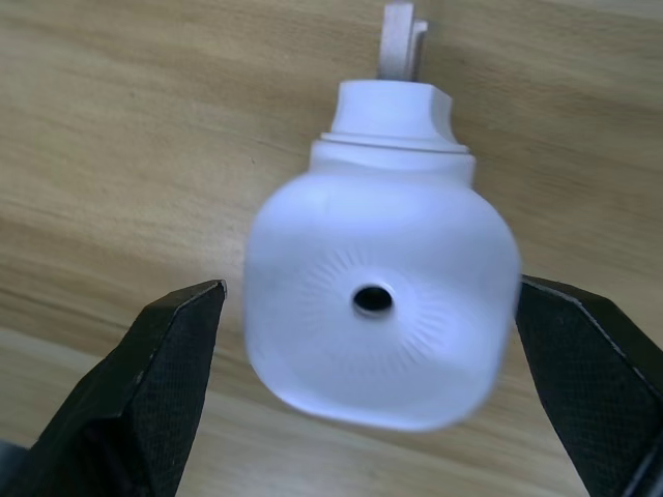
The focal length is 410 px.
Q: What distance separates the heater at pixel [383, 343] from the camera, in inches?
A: 3.2 in.
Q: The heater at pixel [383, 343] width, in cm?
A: 4.8 cm.
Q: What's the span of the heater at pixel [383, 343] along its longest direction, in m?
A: 0.074 m.
